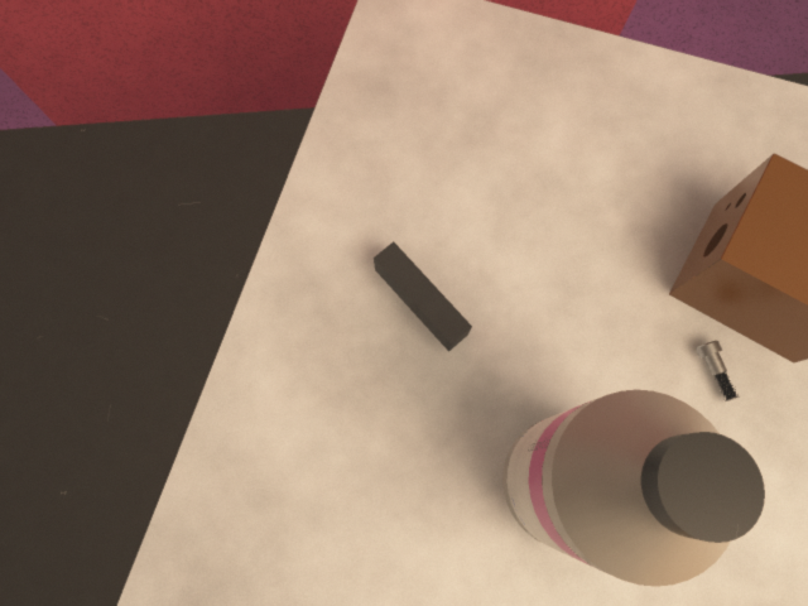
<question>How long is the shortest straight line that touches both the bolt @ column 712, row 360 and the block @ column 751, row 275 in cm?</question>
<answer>1.3</answer>
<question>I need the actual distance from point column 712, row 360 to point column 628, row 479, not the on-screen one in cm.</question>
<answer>17.3</answer>
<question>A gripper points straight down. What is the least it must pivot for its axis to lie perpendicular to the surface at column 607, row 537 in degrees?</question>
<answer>57</answer>
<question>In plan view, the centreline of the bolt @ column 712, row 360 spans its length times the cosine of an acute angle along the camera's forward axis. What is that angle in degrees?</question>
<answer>20</answer>
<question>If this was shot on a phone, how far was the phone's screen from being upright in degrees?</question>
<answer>75</answer>
